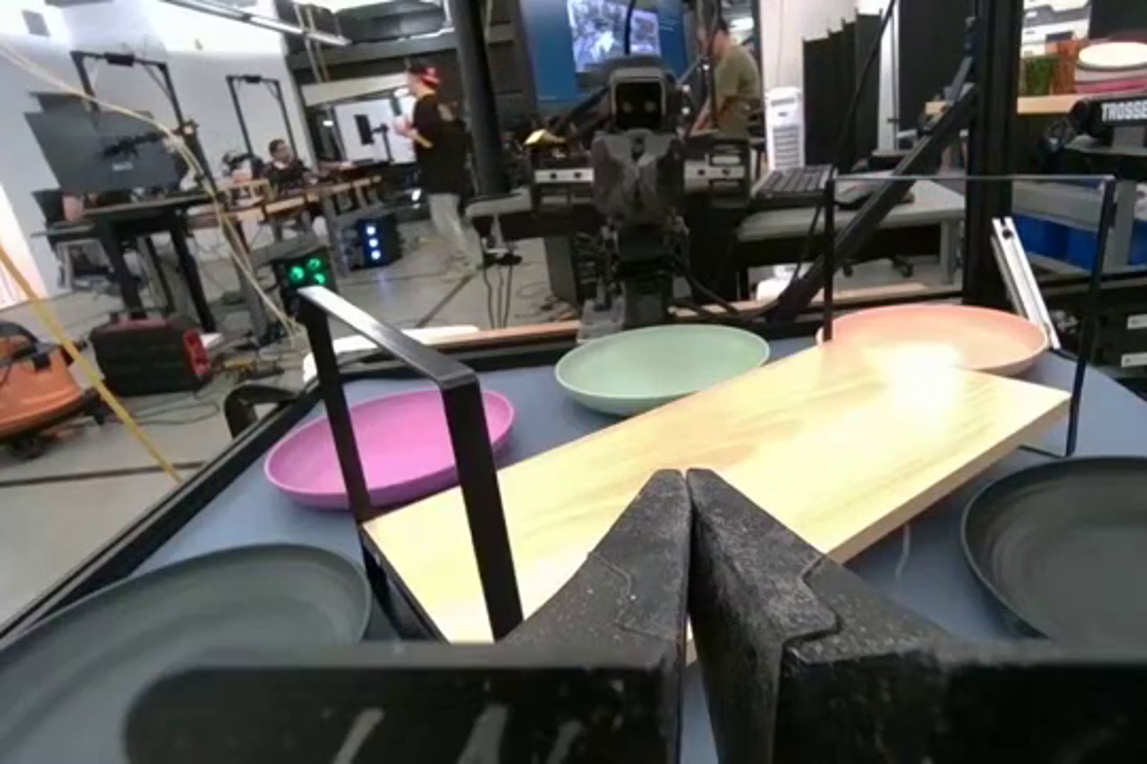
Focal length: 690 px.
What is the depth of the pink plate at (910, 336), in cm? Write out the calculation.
Real size ≈ 19.7 cm
Opposite edges: (832, 327), (1046, 345)
Apparent size = sqrt((1046 - 832)^2 + (345 - 327)^2) = 215 px
Depth = focal length * real size / apparent size = 690 * 19.7 / 215 = 63.2 cm
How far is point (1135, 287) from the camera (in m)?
0.779
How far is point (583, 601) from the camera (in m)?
0.065
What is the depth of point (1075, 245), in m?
2.812
